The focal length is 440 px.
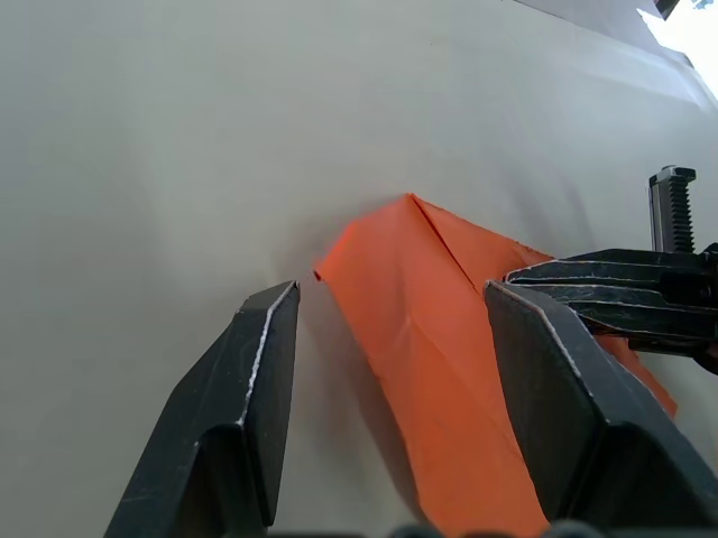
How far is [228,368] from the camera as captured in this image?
6.6 centimetres

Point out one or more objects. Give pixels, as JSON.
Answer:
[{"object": "paper", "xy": [438, 326]}]

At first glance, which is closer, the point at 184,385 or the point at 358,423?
the point at 184,385

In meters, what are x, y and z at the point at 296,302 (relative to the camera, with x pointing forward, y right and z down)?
(0.097, -0.014, 0.007)

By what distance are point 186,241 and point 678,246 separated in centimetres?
19.6

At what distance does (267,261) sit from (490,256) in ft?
0.32

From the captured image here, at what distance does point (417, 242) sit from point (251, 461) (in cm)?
12.0

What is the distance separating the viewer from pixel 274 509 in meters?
0.07

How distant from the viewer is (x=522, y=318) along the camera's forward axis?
3.19 inches

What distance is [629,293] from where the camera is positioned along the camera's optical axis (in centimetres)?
15.7

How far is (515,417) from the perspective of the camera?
0.271 ft

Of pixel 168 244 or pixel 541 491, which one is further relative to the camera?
pixel 168 244

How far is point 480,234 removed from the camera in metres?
0.19

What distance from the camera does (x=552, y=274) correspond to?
0.534ft

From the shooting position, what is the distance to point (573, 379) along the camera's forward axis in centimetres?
6.3

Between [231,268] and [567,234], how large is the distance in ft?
0.61

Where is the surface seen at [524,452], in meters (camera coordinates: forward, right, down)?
(0.078, 0.029, 0.033)
